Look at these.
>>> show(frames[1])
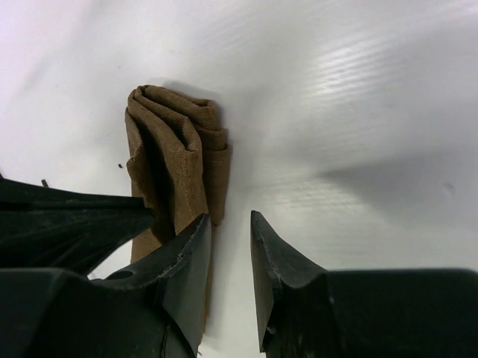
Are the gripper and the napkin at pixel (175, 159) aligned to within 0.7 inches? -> no
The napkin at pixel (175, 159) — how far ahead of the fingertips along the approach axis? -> 1.6 inches forward.
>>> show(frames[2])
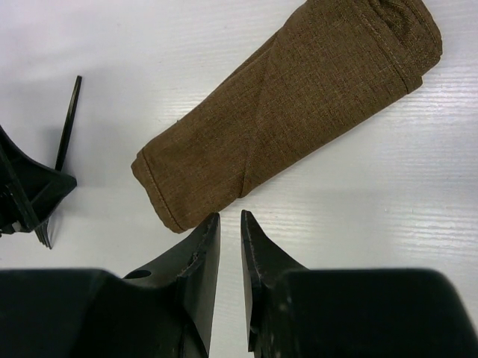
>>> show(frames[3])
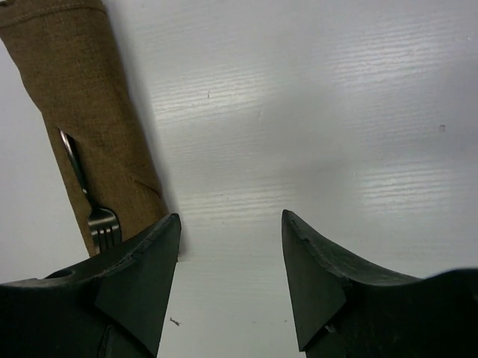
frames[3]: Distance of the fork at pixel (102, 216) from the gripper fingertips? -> It's 6.4 inches.
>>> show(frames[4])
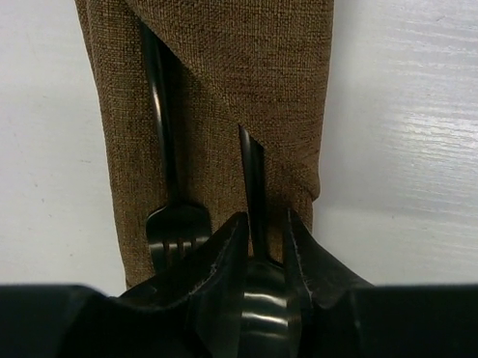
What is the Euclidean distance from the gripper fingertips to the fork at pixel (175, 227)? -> Around 1.5 inches to the fork at pixel (175, 227).
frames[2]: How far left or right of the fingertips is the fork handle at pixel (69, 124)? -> Estimate: 7.0 inches to the left.
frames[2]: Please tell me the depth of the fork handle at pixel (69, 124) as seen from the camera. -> 12.4 inches.
